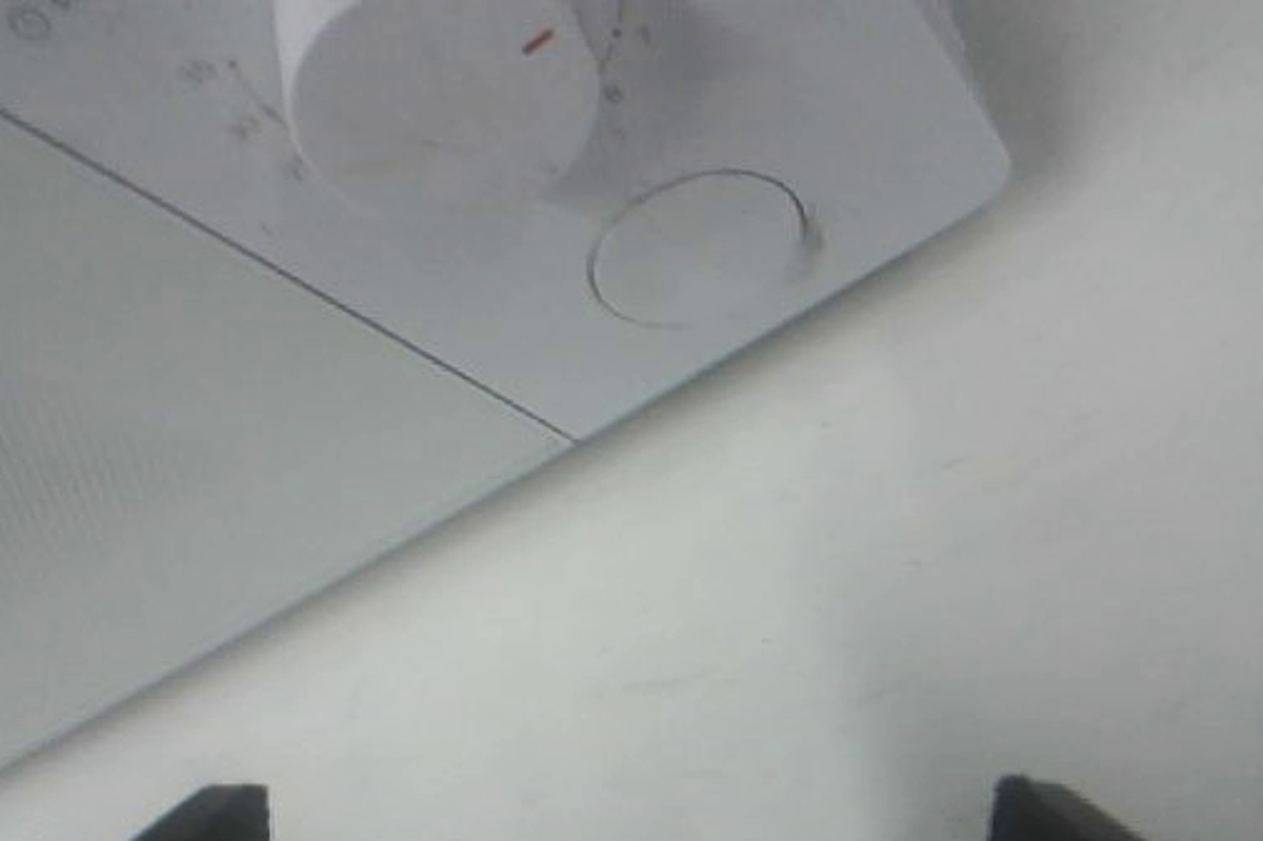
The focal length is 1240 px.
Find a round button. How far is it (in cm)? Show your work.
Position in the image: (697, 243)
Edge pixels: (591, 273), (810, 225)
Apparent span = sqrt((810 - 591)^2 + (273 - 225)^2) = 224 px
Actual span: about 3.7 cm
Depth = focal length * actual span / apparent span = 1240 * 3.7 / 224 = 20.5 cm
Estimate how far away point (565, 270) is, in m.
0.200
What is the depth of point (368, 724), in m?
0.285
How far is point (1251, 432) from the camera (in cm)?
19.1
